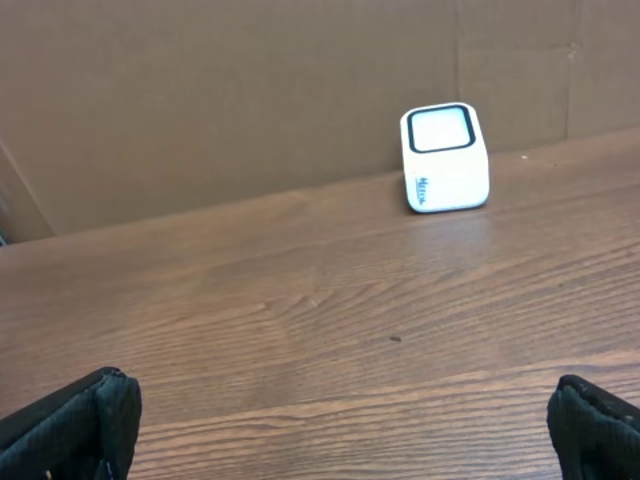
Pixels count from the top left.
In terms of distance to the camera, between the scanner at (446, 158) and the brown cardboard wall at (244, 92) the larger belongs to the brown cardboard wall.
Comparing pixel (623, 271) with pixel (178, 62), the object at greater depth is pixel (178, 62).
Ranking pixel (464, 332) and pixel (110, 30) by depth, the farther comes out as pixel (110, 30).
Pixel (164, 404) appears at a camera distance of 34 centimeters.
